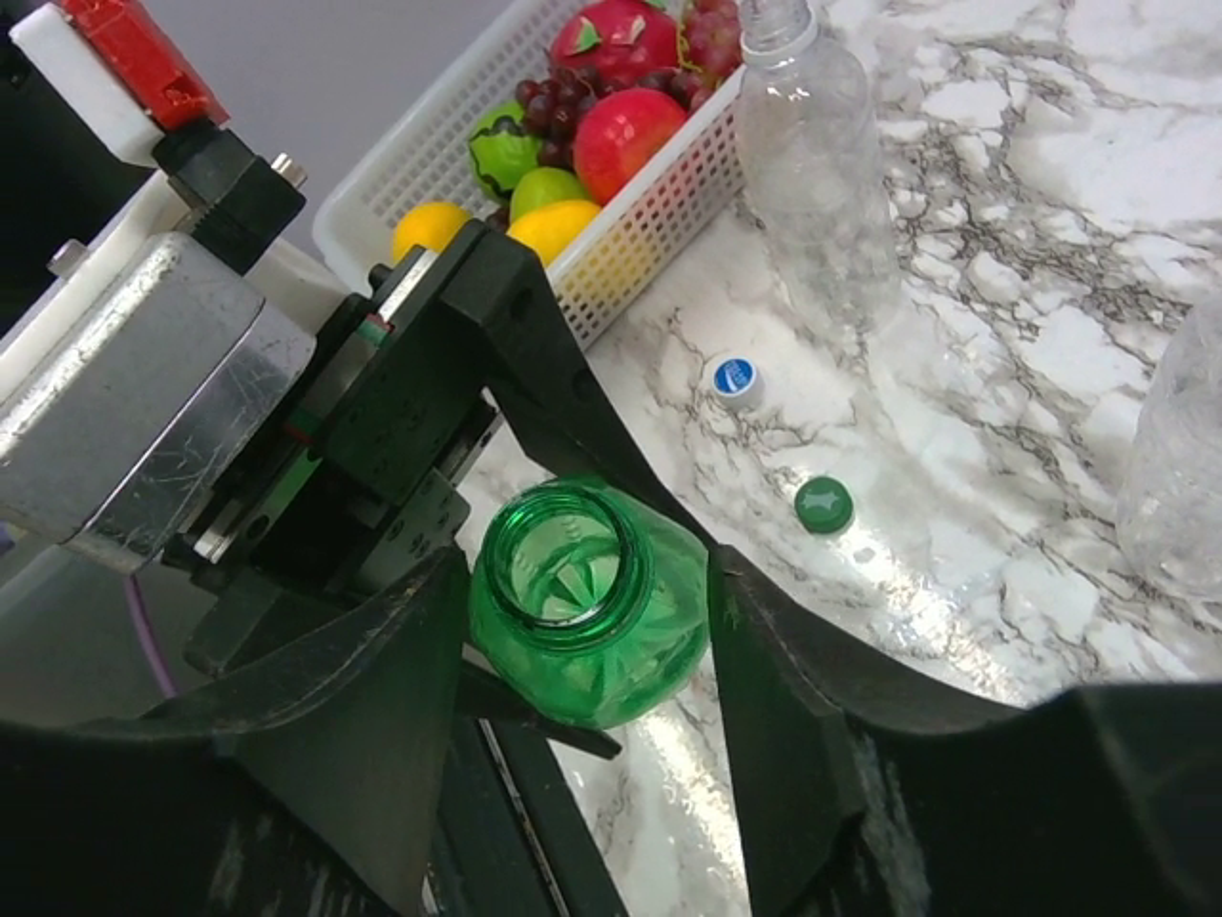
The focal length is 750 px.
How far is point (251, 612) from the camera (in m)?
0.141
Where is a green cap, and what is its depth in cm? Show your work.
Pixel: (821, 505)
Opposite edges: (812, 480), (837, 532)
Size in pixels = sqrt((837 - 812)^2 + (532 - 480)^2) = 58 px
Physical size ≈ 3.1 cm
Distance from the camera = focal length * physical size / size in pixels = 750 * 3.1 / 58 = 40.1 cm
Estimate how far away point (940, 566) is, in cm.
37.7
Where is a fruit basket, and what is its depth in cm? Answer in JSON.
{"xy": [417, 163], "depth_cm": 60.3}
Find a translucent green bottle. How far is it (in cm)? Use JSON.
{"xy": [592, 583], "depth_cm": 13.4}
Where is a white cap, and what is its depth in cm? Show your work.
Pixel: (736, 377)
Opposite edges: (737, 358), (737, 409)
Size in pixels = 409 - 358 = 51 px
Physical size ≈ 3.2 cm
Distance from the camera = focal length * physical size / size in pixels = 750 * 3.2 / 51 = 47.1 cm
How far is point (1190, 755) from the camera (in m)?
0.032
